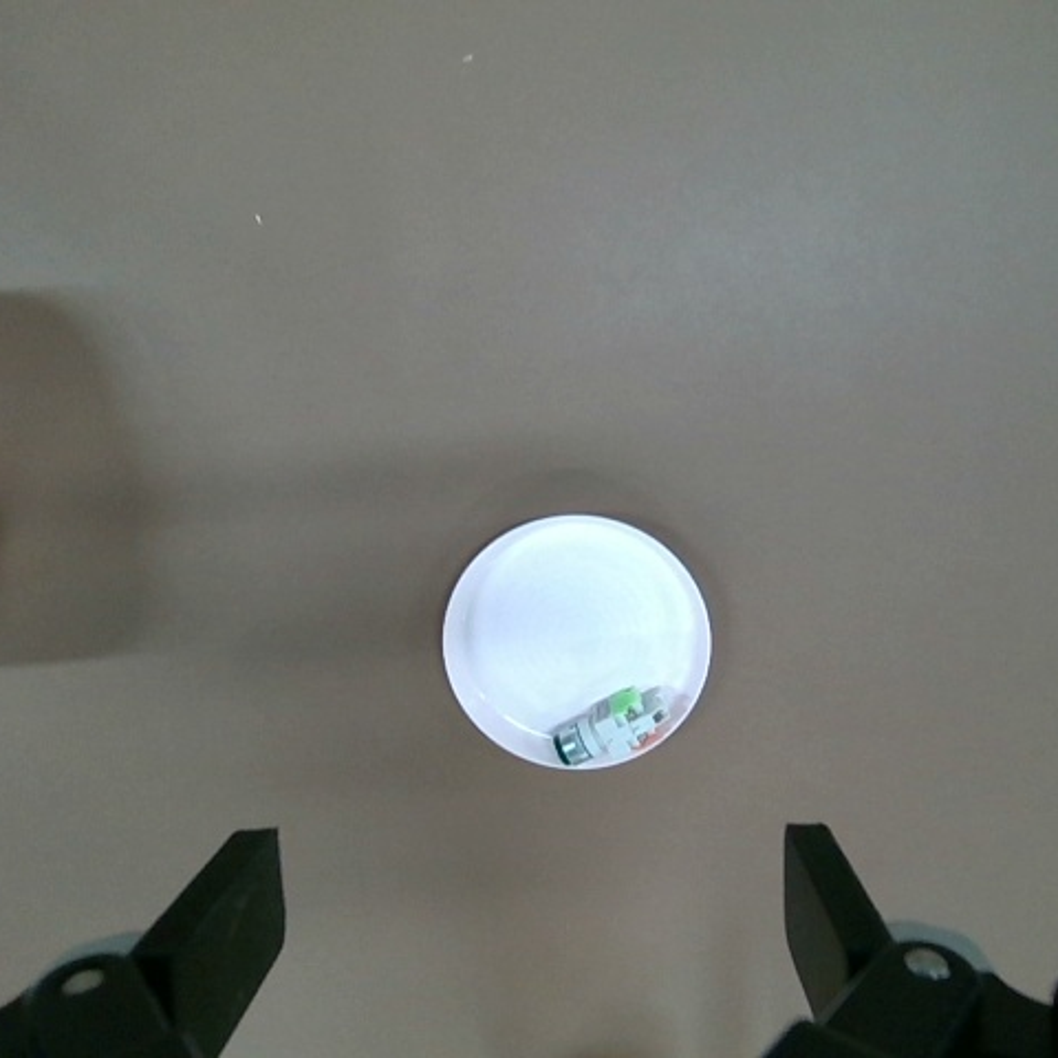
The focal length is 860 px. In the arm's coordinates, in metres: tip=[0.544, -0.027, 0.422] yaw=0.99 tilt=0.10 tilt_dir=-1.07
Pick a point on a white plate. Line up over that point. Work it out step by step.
White plate: at (576, 607)
Where the gripper would land: (594, 495)
Gap right in the image ≈ -0.013 m
Gap up in the image ≈ -0.078 m
Image right, in the arm's axes = (cos(yaw), sin(yaw)) = (cos(0.99), sin(0.99)) = (0.549, 0.836)
Image up, in the arm's axes = (-sin(yaw), cos(yaw)) = (-0.836, 0.549)
Move = gap right × image right + gap up × image up = -0.013 × (0.549, 0.836) + (-0.078) × (-0.836, 0.549) = (0.058, -0.054) m
New position = tip + move = (0.544, -0.027) + (0.058, -0.054) = (0.602, -0.081) m
Distance to move = √(0.058² + (-0.054)²) = 0.079 m
Lined up to begin with (within 0.02 m)? 0.079 ≥ 0.02, so no
